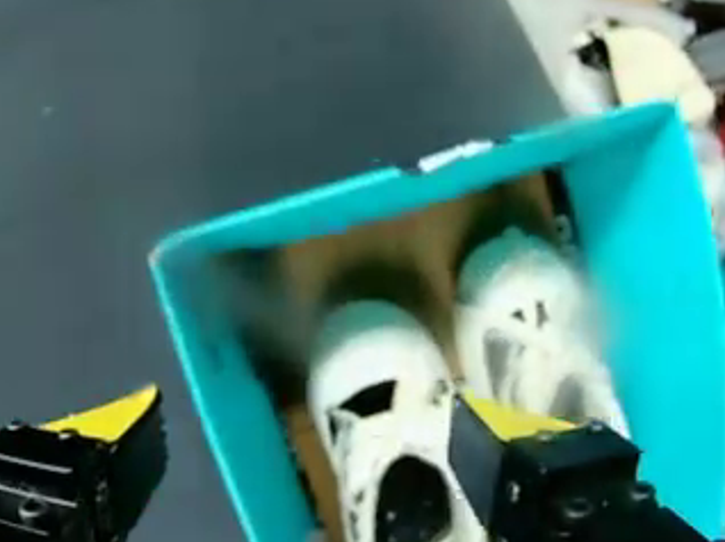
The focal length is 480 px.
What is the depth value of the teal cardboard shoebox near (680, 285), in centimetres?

25.7 cm

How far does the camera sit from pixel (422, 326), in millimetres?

348 mm

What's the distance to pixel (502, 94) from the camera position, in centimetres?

35.9 cm

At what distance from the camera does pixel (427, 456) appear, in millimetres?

270 mm

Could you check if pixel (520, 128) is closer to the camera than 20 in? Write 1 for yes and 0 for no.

1

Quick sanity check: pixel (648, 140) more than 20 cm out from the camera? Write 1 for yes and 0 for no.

1

